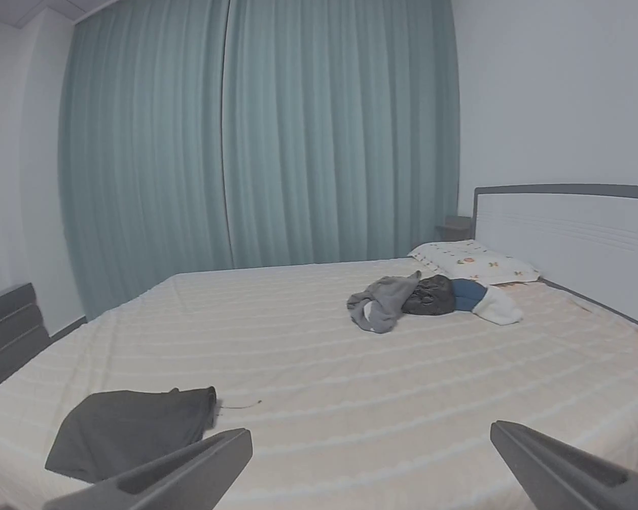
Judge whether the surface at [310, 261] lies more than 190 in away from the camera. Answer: No.
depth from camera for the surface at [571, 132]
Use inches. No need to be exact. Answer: 29 in.
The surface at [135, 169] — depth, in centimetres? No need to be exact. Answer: 182 cm.
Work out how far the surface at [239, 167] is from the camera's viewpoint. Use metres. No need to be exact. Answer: 1.83 m.
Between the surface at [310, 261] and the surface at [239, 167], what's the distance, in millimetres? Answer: 837 mm.
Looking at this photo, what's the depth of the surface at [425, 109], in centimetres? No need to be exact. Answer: 172 cm.
